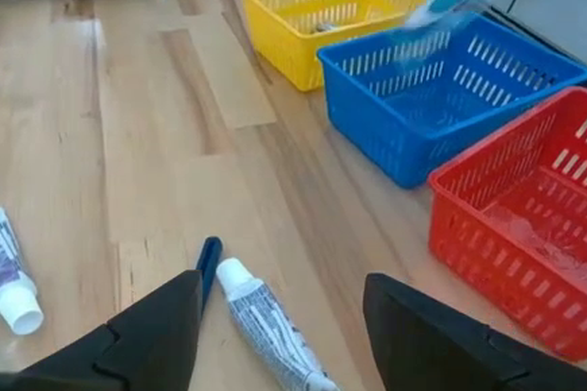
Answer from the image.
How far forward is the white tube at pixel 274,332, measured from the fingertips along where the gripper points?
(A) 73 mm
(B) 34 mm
A
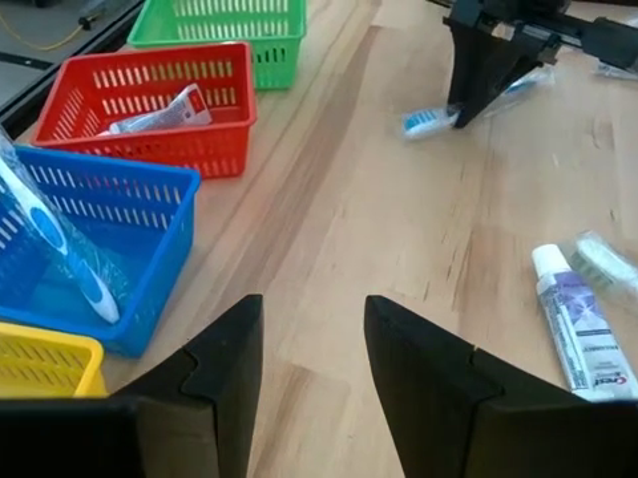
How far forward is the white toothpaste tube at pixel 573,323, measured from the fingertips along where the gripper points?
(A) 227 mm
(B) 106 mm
B
